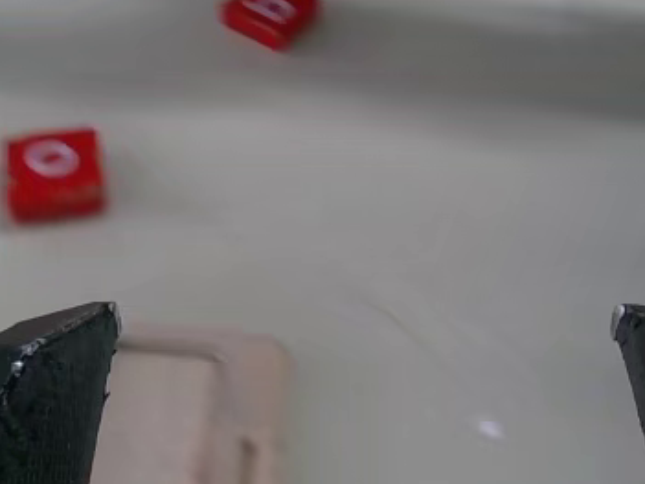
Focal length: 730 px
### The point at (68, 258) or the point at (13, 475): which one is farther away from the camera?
point at (68, 258)

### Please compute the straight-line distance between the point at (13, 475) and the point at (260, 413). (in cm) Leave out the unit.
12.7

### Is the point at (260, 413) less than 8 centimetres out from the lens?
no

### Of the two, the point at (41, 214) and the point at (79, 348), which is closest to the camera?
point at (79, 348)

